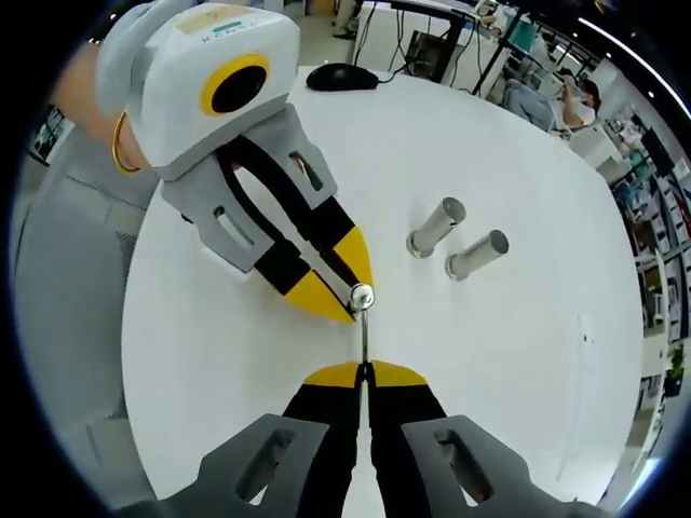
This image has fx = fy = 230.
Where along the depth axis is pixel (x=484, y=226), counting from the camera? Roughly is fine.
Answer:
0.22 m
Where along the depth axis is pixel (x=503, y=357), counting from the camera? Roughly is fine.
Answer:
0.18 m
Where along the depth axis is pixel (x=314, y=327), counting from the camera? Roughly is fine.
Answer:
0.17 m
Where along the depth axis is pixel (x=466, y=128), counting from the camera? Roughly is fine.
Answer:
0.28 m
